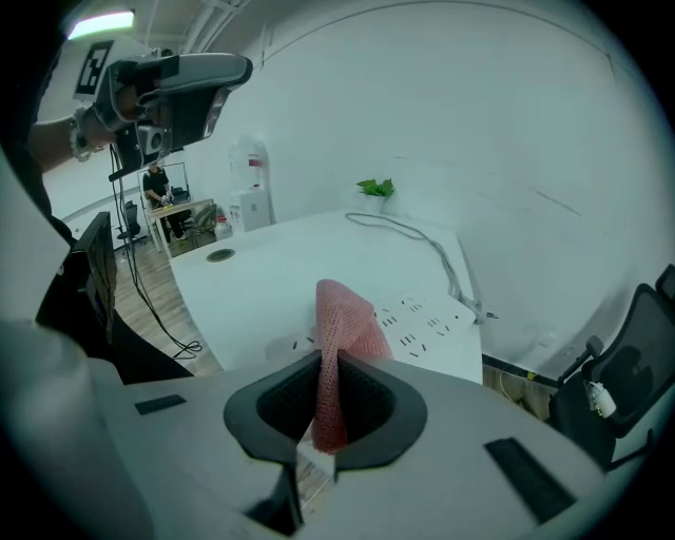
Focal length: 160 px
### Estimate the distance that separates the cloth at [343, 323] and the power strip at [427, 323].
approximately 4.0 inches

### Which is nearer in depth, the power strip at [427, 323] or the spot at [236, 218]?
the power strip at [427, 323]

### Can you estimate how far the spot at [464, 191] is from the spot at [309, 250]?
approximately 30.1 inches

